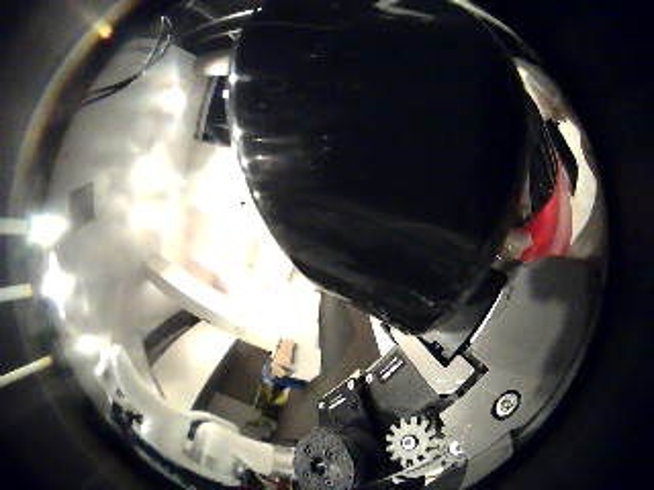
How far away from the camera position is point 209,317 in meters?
2.392

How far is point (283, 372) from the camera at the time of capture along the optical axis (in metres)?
1.798

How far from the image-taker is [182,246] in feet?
10.277

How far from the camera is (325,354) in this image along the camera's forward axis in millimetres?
2096

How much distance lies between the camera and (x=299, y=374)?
1895 mm

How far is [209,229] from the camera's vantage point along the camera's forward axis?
314.2 cm

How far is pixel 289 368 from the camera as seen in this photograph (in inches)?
72.06

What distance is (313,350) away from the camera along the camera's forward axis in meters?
2.334
